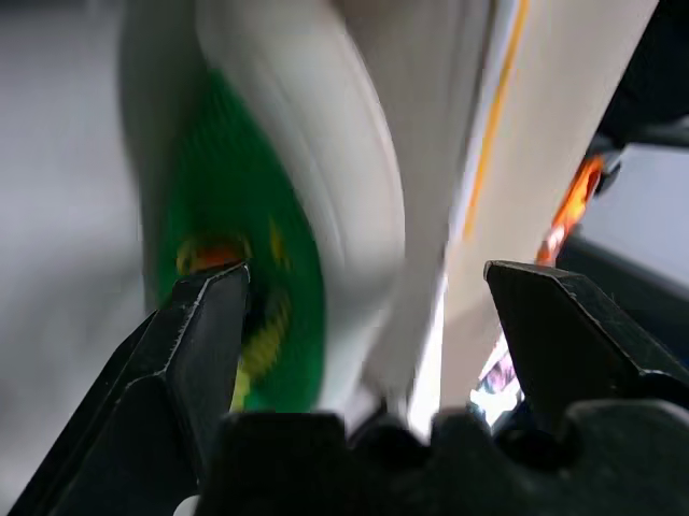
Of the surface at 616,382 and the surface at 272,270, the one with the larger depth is the surface at 272,270.
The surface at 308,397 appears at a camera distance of 11.2 centimetres.
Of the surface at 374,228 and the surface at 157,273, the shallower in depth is the surface at 374,228.
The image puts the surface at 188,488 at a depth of 6.8 centimetres.
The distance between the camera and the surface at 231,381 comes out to 8.9 centimetres.
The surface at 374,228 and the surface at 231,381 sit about 4.4 centimetres from each other.
